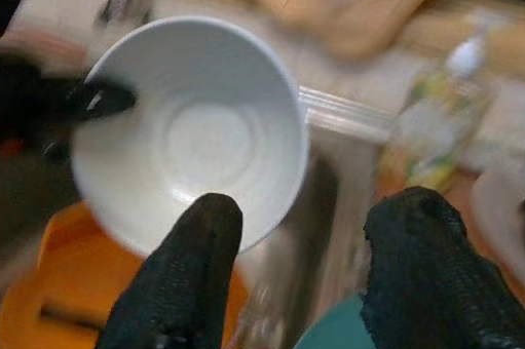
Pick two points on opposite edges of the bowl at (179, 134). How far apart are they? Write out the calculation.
Actual size ≈ 16.1 cm
Edges: (72, 140), (307, 128)
Apparent size = √((307 - 72)² + (140 - 128)²) = 235 px
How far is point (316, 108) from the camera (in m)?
0.554
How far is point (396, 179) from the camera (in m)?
0.450
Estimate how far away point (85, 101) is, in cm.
27.6
